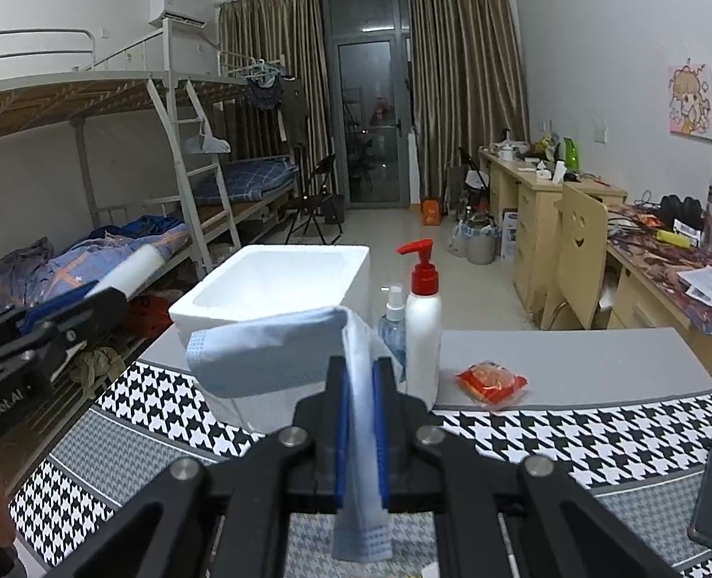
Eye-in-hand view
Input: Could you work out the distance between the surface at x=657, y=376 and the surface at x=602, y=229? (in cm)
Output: The distance is about 60.7 centimetres.
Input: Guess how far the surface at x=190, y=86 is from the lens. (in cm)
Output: The surface at x=190, y=86 sits about 171.8 centimetres away.
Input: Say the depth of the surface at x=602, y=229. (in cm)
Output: 81.8 centimetres, roughly.
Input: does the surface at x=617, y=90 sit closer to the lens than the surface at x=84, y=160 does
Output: Yes
